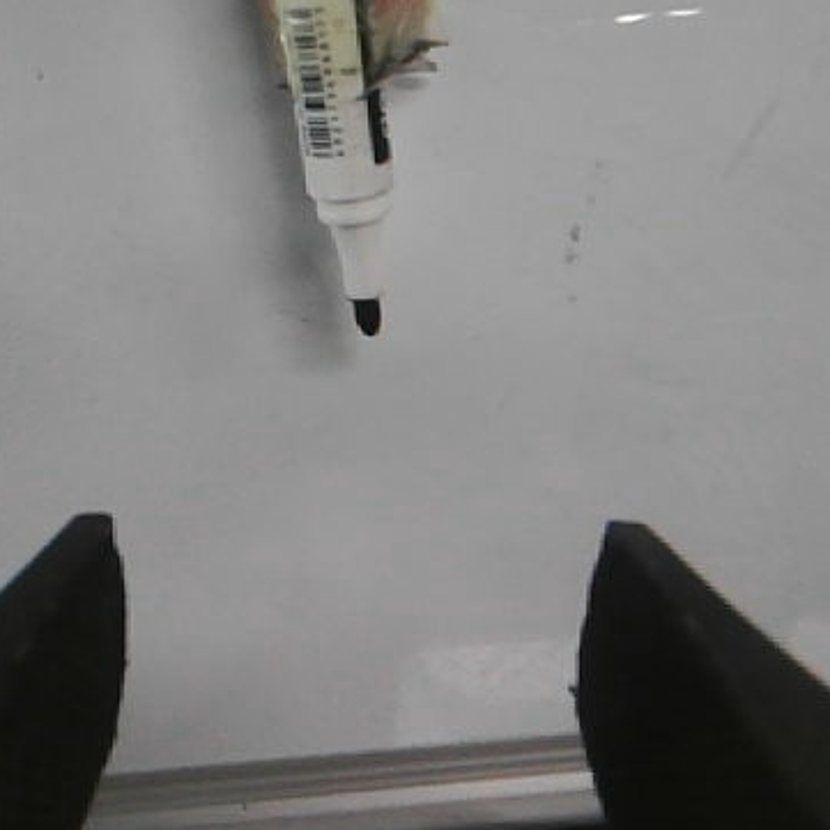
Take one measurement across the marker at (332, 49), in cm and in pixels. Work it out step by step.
Real size: about 1.4 cm
Opposite edges: (283, 56), (370, 44)
Size in the image = sqrt((370 - 283)^2 + (56 - 44)^2) = 88 px
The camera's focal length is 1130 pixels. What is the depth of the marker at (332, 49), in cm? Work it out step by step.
Depth = focal length * real size / size in the image = 1130 * 1.4 / 88 = 18.0 cm
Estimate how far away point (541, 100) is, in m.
0.205
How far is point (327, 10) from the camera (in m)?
0.174
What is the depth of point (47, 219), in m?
0.203
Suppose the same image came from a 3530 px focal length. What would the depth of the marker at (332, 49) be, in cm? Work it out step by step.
Depth = focal length * real size / size in the image = 3530 * 1.4 / 88 = 56.2 cm
